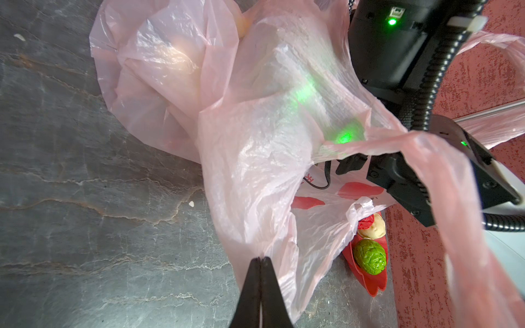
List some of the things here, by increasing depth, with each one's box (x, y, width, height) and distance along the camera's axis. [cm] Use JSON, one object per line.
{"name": "red plastic tray", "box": [342, 234, 46, 63], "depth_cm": 41.4}
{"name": "cream toy vegetable", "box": [357, 213, 29, 26], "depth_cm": 46.2}

